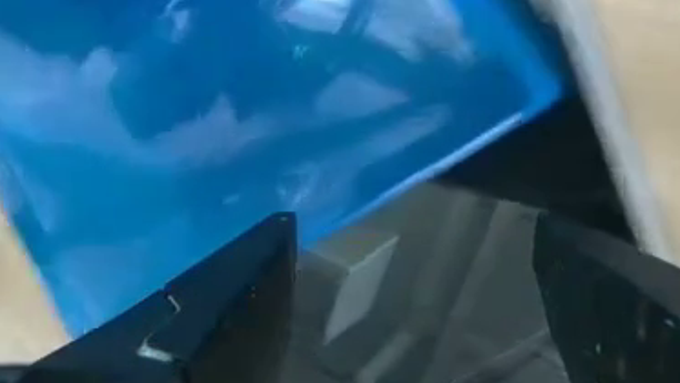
The scene depth at pixel (332, 197) is 5 inches.
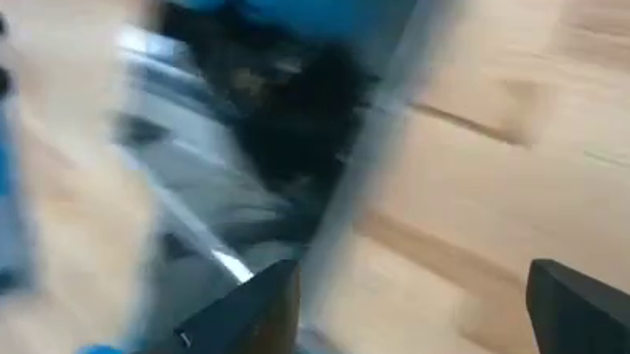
The scene depth at pixel (52, 122) is 14 inches.
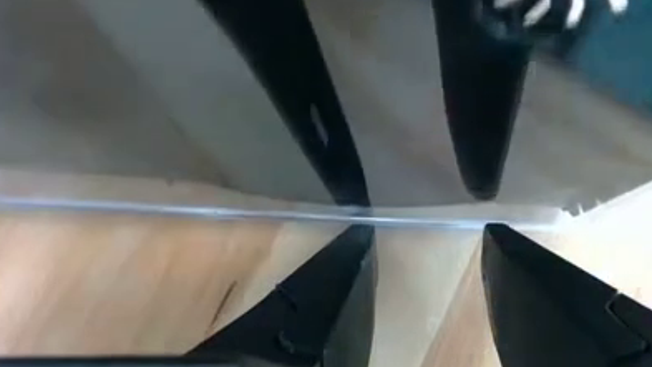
The scene depth at pixel (326, 279) is 3 inches.
